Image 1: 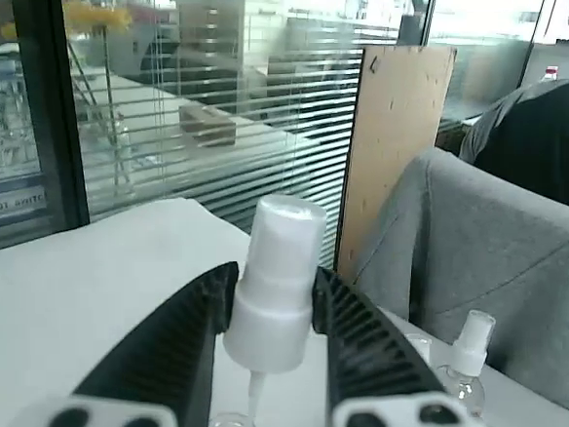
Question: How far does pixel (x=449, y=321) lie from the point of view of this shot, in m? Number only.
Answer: 0.465

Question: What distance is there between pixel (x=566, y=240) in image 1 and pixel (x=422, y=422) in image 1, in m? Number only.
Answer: 0.344

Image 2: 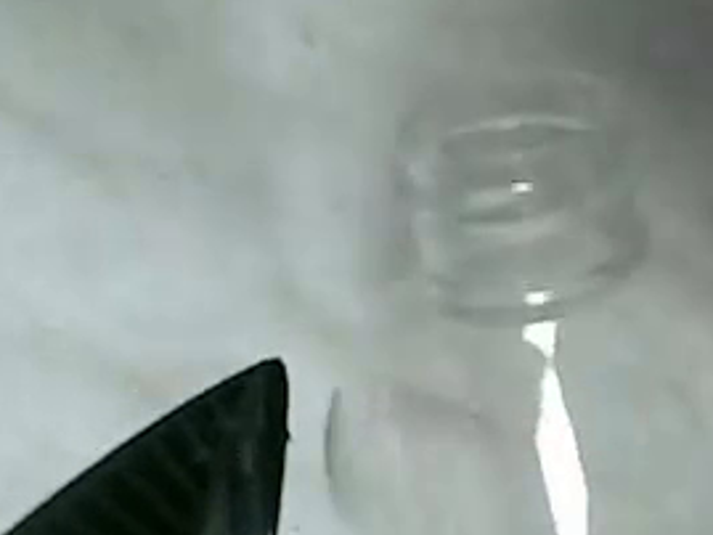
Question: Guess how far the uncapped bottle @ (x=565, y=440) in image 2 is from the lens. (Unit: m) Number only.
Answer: 0.138

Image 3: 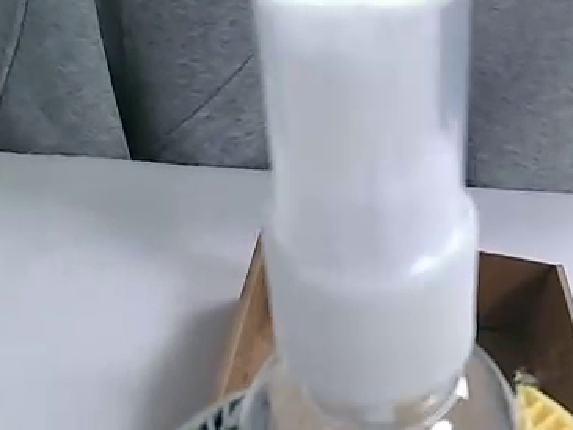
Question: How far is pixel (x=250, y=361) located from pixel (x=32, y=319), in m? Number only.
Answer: 0.116

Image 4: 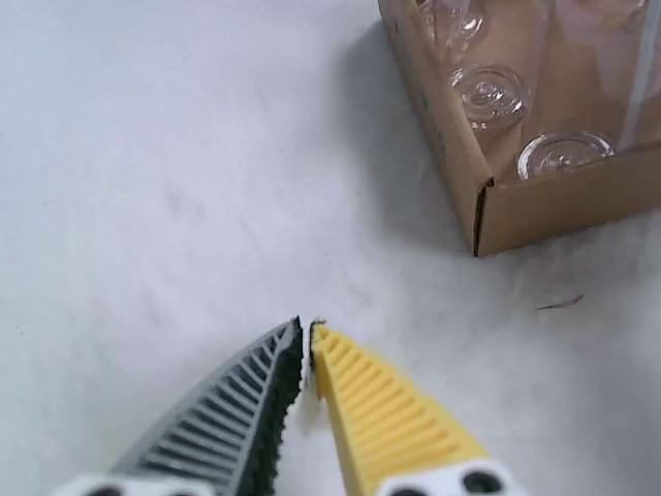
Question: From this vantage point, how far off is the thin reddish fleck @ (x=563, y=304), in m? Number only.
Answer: 0.166

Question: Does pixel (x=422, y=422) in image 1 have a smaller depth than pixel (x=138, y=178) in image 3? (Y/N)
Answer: Y.

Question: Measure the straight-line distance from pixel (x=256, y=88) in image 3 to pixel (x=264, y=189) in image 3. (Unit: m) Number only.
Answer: 0.062

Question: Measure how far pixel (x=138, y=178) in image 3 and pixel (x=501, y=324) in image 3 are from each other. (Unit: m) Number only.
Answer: 0.231

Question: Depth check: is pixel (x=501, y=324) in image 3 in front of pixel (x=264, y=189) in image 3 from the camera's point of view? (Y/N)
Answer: Y.

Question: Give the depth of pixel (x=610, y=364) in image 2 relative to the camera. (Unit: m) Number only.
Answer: 0.133

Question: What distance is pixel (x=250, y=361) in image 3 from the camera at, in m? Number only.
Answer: 0.295

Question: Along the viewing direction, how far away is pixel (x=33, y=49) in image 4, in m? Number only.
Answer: 0.303

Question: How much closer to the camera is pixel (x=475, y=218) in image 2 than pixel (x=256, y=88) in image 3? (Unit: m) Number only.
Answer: 0.300

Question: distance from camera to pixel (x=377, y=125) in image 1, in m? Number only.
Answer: 1.009

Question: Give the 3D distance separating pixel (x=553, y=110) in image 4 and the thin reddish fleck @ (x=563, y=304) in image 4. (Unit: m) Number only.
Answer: 0.085

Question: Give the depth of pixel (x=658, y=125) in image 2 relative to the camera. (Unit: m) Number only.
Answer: 0.120

